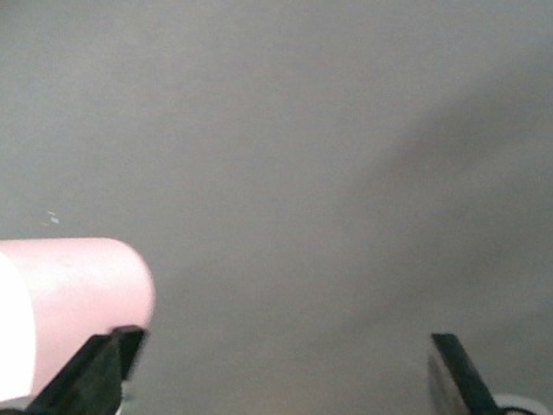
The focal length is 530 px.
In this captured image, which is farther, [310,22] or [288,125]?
[288,125]

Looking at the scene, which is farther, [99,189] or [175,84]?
[99,189]

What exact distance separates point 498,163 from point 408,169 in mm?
98

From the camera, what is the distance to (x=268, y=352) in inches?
28.22

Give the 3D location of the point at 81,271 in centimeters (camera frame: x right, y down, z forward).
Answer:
(-10.1, 3.3, 28.3)

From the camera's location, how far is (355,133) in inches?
23.33

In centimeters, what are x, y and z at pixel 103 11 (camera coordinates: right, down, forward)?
(-19.9, -22.5, 60.0)

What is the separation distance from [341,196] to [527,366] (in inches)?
12.33

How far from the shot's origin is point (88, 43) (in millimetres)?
617

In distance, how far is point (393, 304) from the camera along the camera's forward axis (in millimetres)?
658

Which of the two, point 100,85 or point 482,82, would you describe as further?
point 100,85

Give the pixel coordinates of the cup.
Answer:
(29, 315)

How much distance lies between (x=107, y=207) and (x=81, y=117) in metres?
0.12

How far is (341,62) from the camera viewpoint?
0.57 meters

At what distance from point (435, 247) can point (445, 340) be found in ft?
1.63

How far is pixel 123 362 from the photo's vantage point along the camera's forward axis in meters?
0.27

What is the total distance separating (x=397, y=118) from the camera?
577 millimetres

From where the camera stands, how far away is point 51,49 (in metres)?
0.63
